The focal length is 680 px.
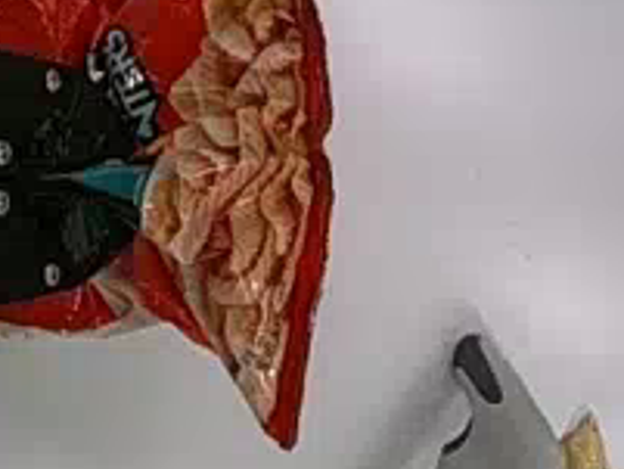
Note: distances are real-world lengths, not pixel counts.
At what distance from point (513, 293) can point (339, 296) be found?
0.526 feet

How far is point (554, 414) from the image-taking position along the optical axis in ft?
1.79

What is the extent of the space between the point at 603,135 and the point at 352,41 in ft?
0.83

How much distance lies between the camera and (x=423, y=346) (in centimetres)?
41.5

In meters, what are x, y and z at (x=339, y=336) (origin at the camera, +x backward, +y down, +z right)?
(-0.368, 0.055, 0.016)

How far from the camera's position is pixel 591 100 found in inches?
18.01

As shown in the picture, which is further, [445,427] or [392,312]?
[445,427]

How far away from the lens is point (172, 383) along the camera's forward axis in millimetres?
312

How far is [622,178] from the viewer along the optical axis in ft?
1.68

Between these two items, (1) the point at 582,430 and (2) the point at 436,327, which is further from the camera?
(1) the point at 582,430

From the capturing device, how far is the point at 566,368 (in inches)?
21.11

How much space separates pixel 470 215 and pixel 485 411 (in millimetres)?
115

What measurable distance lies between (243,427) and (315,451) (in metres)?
0.06

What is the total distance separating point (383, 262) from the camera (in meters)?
0.37

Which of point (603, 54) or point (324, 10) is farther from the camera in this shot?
point (603, 54)

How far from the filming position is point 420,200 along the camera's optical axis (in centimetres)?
37.8

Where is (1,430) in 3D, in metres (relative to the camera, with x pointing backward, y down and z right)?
(-0.274, 0.075, -0.120)

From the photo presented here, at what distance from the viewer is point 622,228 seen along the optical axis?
534mm

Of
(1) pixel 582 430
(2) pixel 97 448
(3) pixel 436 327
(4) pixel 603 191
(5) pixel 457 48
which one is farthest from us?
(1) pixel 582 430

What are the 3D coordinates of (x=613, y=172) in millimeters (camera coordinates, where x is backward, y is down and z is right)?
(-501, -47, 230)

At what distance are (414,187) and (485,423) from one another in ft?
0.47

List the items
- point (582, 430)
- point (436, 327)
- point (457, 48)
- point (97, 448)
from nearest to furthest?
point (97, 448) → point (457, 48) → point (436, 327) → point (582, 430)

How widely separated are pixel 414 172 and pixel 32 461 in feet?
0.75
